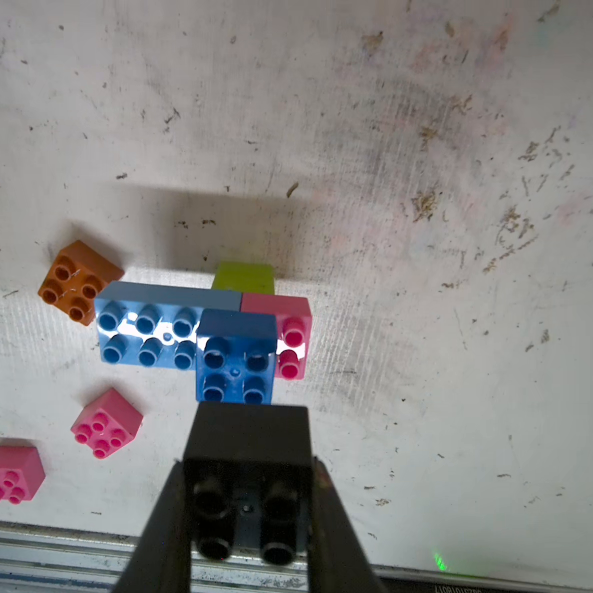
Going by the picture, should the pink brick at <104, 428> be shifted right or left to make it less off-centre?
Right
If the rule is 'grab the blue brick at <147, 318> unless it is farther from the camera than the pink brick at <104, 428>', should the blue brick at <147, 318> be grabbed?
Yes
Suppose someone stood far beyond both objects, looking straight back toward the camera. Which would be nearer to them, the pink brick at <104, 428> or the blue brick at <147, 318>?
The pink brick
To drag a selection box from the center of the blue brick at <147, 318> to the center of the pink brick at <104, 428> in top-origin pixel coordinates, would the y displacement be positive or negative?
Positive
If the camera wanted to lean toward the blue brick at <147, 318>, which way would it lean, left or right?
Left
